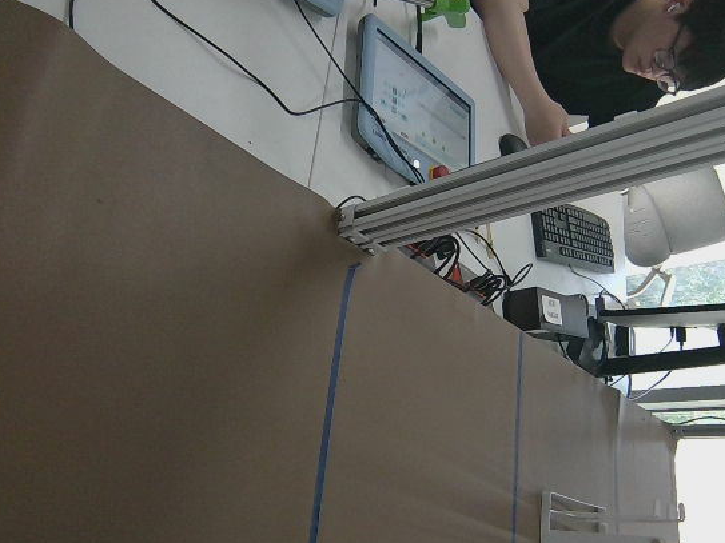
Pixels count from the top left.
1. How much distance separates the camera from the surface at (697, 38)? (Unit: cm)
Approx. 125.7 cm.
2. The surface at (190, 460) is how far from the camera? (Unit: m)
Approx. 0.503 m.
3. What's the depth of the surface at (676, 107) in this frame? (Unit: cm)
Approx. 46.7 cm.
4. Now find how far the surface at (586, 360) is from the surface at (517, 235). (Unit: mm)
Approx. 326 mm.
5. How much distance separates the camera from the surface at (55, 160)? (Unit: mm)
Approx. 465 mm.
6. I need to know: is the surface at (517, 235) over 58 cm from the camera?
Yes.
